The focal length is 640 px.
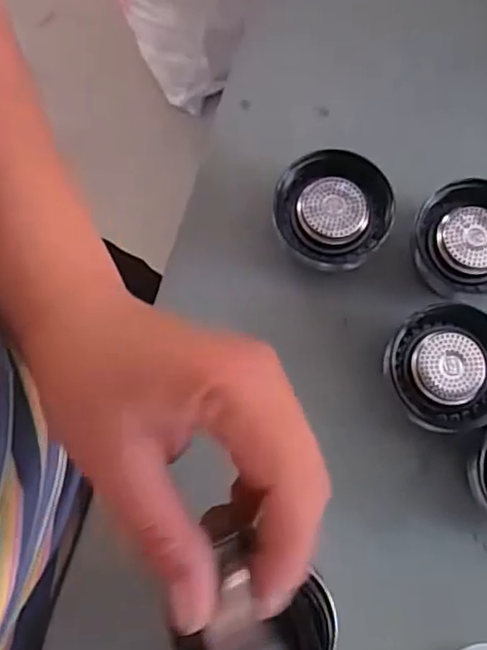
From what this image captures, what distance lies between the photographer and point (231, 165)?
403 millimetres

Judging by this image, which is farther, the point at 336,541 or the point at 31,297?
the point at 336,541

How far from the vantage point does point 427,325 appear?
35.8 centimetres

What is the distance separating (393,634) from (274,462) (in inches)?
7.64

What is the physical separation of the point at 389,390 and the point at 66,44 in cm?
109.1

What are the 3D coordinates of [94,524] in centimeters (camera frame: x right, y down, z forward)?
(-8.1, 11.0, 36.5)

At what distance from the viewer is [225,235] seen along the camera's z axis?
40.3 centimetres

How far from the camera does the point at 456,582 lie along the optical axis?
13.50 inches

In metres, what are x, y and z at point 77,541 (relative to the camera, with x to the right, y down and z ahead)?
(-0.090, 0.118, 0.365)

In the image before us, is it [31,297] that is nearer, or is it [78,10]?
[31,297]

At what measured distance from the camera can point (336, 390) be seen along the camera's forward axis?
364 mm

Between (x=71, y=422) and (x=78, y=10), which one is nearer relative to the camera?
(x=71, y=422)

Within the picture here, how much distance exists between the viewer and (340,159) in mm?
369

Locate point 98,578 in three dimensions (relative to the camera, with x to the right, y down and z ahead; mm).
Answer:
(-78, 137, 360)

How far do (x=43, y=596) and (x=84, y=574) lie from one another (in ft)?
0.085

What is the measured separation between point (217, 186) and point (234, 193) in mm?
12

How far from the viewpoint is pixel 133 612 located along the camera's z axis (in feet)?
1.161

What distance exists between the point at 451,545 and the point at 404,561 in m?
0.027

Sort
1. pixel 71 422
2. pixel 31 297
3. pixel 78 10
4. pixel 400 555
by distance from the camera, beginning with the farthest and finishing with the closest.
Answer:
pixel 78 10 > pixel 400 555 > pixel 31 297 > pixel 71 422

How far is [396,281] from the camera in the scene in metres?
0.376

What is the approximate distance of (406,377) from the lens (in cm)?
34.9

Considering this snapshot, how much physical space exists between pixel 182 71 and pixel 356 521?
0.952 m

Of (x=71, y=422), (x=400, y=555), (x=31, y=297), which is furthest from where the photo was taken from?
(x=400, y=555)
